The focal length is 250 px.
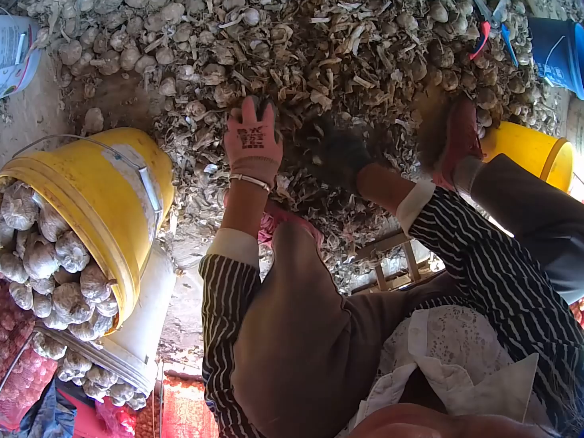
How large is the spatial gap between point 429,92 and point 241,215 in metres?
0.49

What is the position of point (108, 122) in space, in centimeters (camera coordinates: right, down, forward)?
(-39.9, -21.2, 39.4)

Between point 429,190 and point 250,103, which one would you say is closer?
point 429,190

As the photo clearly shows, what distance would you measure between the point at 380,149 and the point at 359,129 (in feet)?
0.21

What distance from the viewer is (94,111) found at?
1.165 feet

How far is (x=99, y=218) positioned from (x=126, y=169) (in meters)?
0.13

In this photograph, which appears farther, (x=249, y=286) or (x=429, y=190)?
(x=249, y=286)

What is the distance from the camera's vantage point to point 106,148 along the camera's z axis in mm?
281

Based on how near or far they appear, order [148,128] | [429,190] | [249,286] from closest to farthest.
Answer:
[429,190] → [249,286] → [148,128]

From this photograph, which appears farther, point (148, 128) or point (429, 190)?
point (148, 128)

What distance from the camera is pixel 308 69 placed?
1.309ft

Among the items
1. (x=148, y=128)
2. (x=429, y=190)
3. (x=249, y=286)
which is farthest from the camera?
(x=148, y=128)

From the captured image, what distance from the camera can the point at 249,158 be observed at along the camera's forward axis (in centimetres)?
36.7

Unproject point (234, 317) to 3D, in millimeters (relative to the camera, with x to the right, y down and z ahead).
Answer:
(-80, 139, 318)

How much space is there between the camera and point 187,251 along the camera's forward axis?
1.999 feet

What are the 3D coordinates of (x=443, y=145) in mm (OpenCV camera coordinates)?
(384, -179, 509)

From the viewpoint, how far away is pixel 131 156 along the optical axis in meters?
0.33

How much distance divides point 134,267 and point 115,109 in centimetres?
37.6

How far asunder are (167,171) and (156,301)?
30.8cm

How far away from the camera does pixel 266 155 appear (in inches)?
14.56

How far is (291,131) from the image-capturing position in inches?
17.90

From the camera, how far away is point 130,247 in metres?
0.26

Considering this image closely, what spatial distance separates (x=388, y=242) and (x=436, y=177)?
22.9cm
